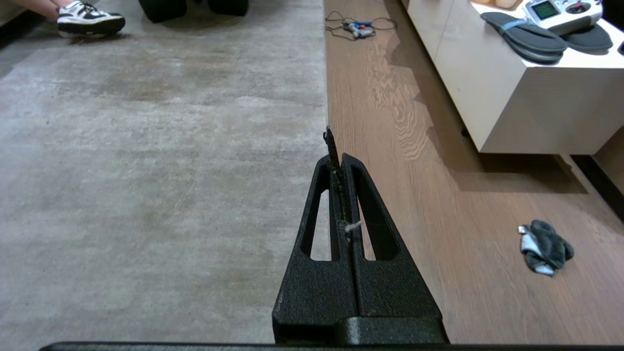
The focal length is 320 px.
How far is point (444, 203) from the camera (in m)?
0.993
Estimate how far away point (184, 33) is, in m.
1.710
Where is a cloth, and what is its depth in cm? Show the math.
Position in the image: (547, 250)
Edges: (526, 262), (555, 232)
Span in pixels = sqrt((555 - 526)**2 + (262 - 232)**2) = 42 px
Physical span ~ 11.4 cm
Depth = focal length * physical span / span in pixels = 320 * 11.4 / 42 = 86.9 cm
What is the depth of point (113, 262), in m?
0.837
